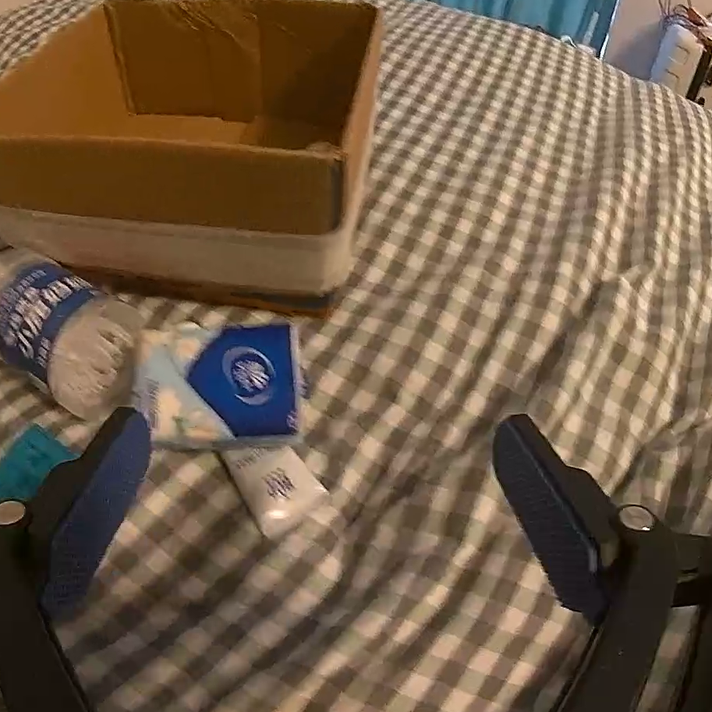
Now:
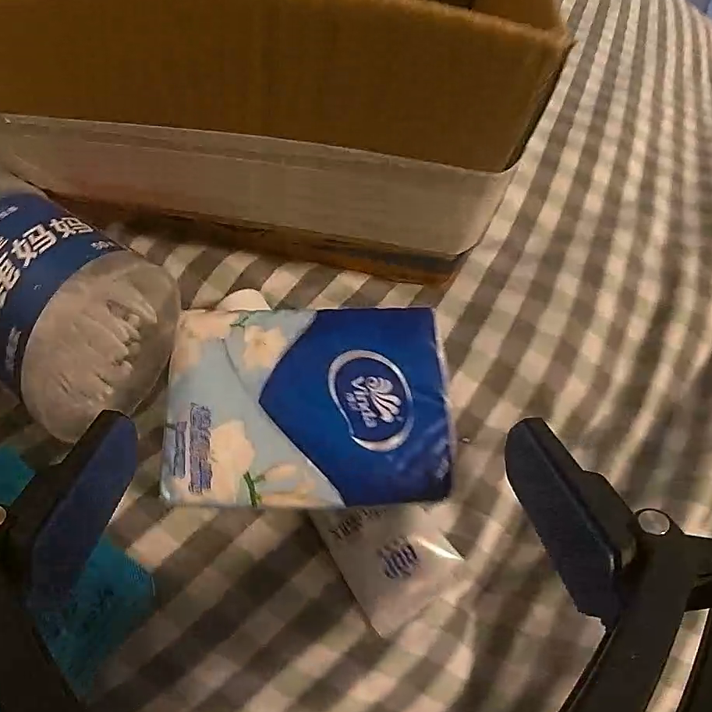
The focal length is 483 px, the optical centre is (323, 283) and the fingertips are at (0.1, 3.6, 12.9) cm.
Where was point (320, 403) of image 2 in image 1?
[220, 377]
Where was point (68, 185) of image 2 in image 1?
[72, 258]
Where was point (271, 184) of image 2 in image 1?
[198, 254]
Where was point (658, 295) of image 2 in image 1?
[498, 311]
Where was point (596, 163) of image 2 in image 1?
[462, 216]
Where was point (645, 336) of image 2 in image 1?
[484, 343]
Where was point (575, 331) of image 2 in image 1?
[419, 341]
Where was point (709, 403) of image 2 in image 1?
[537, 386]
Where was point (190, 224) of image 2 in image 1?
[153, 283]
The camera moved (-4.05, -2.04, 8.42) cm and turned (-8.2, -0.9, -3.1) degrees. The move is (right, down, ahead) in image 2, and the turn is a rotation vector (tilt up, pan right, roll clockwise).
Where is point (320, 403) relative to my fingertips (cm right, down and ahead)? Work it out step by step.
Match in image 1: (220, 377)
Lens distortion: small
Without the rotation = (220, 377) rotated by (8.2, 0.9, 3.1) degrees = (227, 301)
Shift in y = 301 − 403 = -102 px
Pixels from centre = 301 − 283 = 18 px
Depth = (focal length × move down − pixels from centre × move ahead) ÷ shift = (483 × (-2.04) − 18 × 8.42) ÷ (-102) = (-985.32 − 151.56) ÷ (-102) = -1136.88 ÷ (-102) = 11.1 cm
Right of the camera = (x − centre x) × depth ÷ focal length = (320 − 323) × 11.1 ÷ 483 = -0.1 cm
Down from the camera = (y − centre y) × depth ÷ focal length = (403 − 283) × 11.1 ÷ 483 = 2.8 cm
Offset = (right, down, depth) − fingertips = (-0.1, 2.8, 11.1) − (0.1, 3.6, 12.9) = (-0.2, -0.8, -1.8) cm
Is that point where the fingertips would close? maybe
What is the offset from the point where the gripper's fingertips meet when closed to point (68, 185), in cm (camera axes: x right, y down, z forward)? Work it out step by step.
Match in image 1: (72, 258)
Lens distortion: too large to triangulate
Estimated depth ≈ 15.9 cm
Right of the camera ≈ -9.5 cm
Down from the camera ≈ -3.6 cm
Offset = (right, down, depth) − fingertips = (-9.5, -3.6, 15.9) − (0.1, 3.6, 12.9) = (-9.6, -7.2, 3.0) cm
Is that point where the fingertips would close? no
